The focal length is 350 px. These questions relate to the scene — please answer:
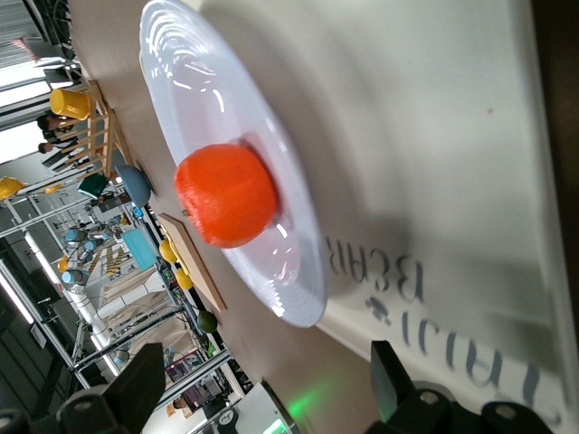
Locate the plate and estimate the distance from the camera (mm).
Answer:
(222,99), 248 mm

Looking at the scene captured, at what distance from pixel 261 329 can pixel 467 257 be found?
0.50 meters

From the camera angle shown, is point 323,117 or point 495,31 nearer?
point 495,31

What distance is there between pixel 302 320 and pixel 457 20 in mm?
189

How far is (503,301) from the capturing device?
0.427 feet

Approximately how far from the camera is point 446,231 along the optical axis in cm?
13.9

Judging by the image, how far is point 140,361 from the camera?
129mm

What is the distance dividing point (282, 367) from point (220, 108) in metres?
0.47

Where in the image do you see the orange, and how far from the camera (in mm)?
(227,194), 219 mm

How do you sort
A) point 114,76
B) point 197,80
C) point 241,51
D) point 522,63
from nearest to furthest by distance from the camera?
1. point 522,63
2. point 241,51
3. point 197,80
4. point 114,76

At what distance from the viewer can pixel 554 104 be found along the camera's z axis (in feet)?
0.29

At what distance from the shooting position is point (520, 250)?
0.374 feet

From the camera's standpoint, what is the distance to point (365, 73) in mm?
135

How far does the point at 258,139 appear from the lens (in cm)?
23.2

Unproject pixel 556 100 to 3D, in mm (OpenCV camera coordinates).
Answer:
(68, -30, 89)

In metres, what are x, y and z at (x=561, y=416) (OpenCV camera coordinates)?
(0.101, 0.074, 0.131)

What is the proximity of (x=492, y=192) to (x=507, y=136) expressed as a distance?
2.0 centimetres

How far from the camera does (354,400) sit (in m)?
0.35

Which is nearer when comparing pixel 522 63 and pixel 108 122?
pixel 522 63
